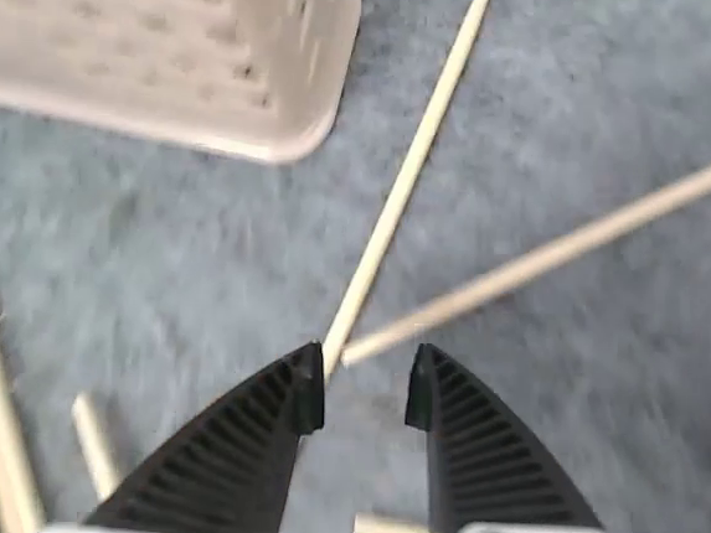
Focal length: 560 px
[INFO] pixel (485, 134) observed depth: 18 cm
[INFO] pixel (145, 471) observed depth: 9 cm
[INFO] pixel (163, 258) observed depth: 18 cm
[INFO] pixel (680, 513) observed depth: 15 cm
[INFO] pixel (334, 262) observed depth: 18 cm
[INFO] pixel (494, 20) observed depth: 19 cm
